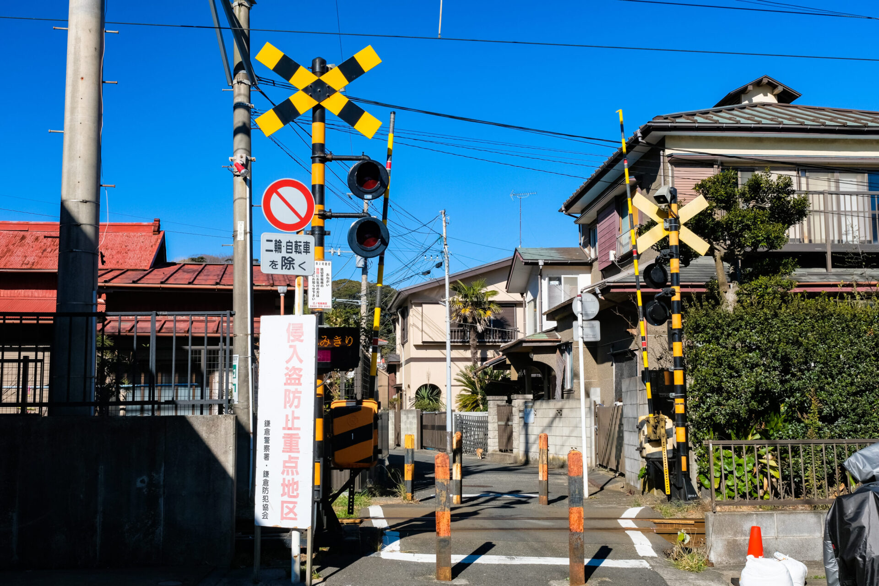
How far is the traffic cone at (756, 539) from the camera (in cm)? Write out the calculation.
Endpoints: (759, 526), (754, 557)
True size ~ 25.1 cm
Apparent size = sqrt((759 - 754)**2 + (557 - 526)**2) = 31 px
Focal length ~ 710 px
Depth = focal length * true size / apparent size = 710 * 25.1 / 31 = 574.9 cm
